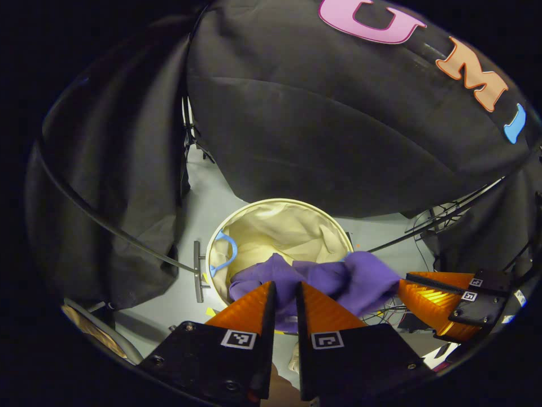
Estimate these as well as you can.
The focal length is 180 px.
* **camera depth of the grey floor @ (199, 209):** 97 cm.
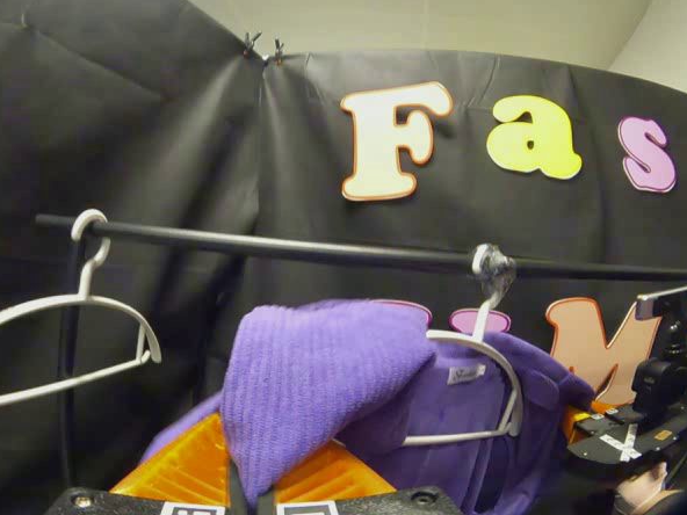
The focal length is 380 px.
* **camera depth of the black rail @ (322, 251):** 29 cm.
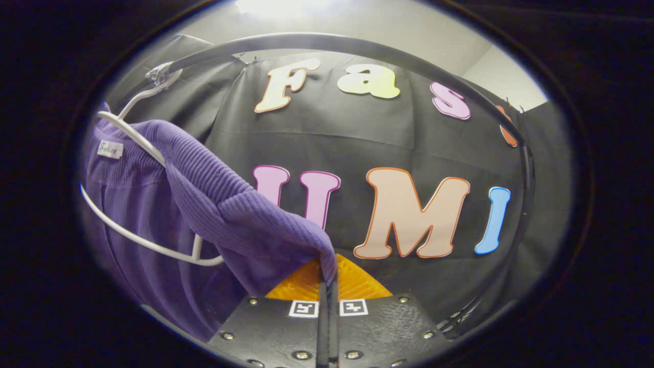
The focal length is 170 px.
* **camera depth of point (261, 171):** 56 cm.
